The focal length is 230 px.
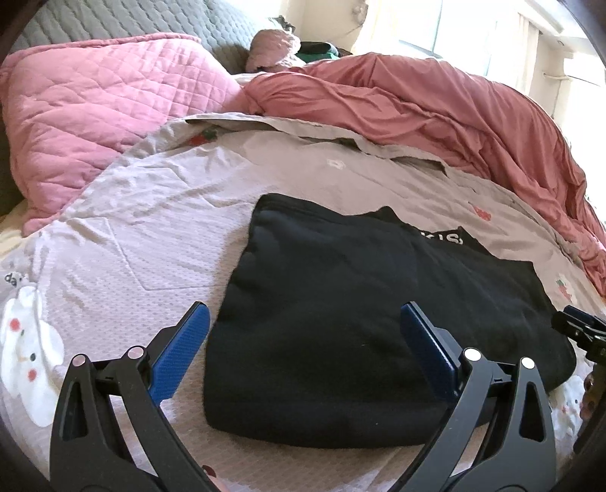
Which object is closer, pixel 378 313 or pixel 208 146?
pixel 378 313

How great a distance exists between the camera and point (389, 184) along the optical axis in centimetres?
37.1

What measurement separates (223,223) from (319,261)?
4.63 inches

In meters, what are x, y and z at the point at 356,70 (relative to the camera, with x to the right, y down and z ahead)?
(0.152, -0.489, 0.523)

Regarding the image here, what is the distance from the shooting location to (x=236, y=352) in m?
0.115

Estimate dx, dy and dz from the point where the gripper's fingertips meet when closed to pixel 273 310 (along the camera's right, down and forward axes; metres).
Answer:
(-0.019, 0.010, 0.013)

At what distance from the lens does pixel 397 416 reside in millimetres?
98

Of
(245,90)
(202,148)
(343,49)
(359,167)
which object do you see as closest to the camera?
(202,148)

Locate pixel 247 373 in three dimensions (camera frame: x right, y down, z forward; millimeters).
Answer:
(-29, 70, 107)

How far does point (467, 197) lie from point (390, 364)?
0.470m

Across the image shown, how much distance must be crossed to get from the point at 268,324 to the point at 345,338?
47 mm

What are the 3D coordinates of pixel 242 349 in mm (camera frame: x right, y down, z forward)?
(-34, 61, 118)

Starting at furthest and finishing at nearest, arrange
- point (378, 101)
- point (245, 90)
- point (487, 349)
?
point (245, 90)
point (378, 101)
point (487, 349)

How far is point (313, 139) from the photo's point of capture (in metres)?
0.449

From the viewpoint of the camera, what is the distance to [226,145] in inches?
14.73

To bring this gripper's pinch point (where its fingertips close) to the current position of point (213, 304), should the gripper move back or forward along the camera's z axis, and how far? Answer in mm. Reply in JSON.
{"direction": "forward", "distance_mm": 32}

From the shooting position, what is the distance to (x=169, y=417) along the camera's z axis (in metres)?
0.087

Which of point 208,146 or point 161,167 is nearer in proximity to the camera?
point 161,167

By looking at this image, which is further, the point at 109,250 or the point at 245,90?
the point at 245,90

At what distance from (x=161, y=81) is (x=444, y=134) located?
0.720m

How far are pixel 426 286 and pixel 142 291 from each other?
23.6 cm

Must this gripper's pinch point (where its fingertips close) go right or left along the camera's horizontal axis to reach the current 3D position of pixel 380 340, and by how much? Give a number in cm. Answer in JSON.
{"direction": "right", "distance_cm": 4.7}

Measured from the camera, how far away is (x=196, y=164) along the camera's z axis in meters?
0.319

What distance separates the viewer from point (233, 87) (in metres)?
0.533

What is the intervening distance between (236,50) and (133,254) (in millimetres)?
1084

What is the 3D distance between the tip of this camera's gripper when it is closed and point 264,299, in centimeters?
3.1

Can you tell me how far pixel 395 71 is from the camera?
0.472m
